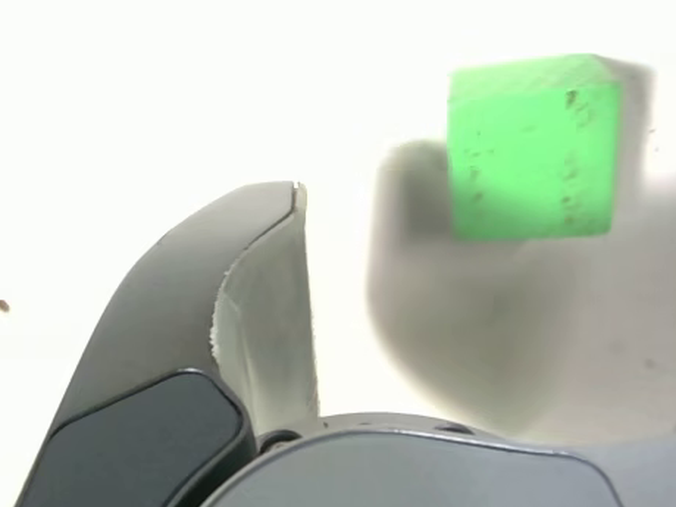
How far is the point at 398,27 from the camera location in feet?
0.570

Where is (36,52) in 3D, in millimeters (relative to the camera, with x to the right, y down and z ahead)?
(-110, -73, 199)

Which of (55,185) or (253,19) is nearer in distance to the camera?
(253,19)

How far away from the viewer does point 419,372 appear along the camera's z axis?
238 mm

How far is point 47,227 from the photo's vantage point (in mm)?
238

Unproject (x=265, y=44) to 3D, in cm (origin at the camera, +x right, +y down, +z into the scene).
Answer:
(-2.4, -6.8, 18.3)

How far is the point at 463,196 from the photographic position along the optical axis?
15.0cm

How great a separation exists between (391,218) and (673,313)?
10.2 cm

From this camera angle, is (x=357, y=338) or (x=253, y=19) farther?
(x=357, y=338)

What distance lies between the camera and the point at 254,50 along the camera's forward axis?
0.607 ft

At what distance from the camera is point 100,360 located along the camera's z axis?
0.075 metres

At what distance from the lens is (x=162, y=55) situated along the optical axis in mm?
191

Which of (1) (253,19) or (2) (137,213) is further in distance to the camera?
(2) (137,213)

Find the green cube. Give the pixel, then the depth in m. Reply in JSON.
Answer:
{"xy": [537, 152], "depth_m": 0.141}

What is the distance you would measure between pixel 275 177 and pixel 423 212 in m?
0.054

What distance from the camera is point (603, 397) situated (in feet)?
0.745

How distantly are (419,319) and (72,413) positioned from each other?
0.554 ft

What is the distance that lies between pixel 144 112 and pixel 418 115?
0.098m
